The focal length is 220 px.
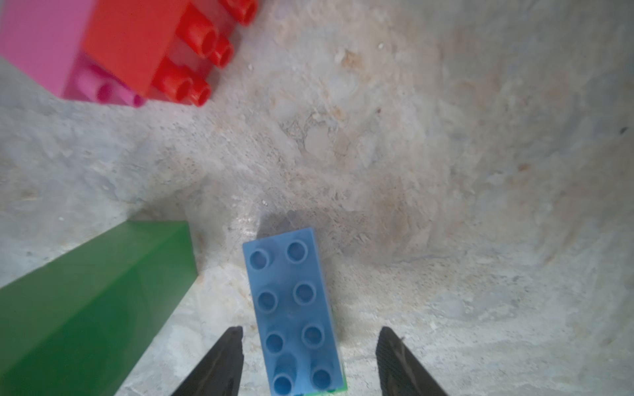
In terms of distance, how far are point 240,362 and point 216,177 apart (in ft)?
0.26

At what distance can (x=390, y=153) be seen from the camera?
103 millimetres

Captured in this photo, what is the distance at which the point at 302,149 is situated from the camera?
0.336ft

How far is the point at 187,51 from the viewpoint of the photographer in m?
0.07

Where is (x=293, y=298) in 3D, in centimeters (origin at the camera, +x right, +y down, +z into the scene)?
(-0.7, 3.6, 9.4)

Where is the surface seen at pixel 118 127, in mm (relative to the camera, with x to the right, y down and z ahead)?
(-84, -34, 99)

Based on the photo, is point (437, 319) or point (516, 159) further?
point (437, 319)

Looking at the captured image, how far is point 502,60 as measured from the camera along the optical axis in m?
0.09

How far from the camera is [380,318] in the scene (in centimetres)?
13.4

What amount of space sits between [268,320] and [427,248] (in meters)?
0.09

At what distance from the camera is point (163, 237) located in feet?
0.31

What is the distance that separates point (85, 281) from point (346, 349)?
134mm

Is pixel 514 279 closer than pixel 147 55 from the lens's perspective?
No

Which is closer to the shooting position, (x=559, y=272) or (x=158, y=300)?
(x=158, y=300)

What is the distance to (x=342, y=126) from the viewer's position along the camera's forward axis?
99 millimetres

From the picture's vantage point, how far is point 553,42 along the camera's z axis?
0.297ft

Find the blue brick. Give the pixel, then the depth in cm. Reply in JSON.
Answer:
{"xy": [292, 301], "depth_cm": 9.4}

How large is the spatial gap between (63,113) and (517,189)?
0.696ft
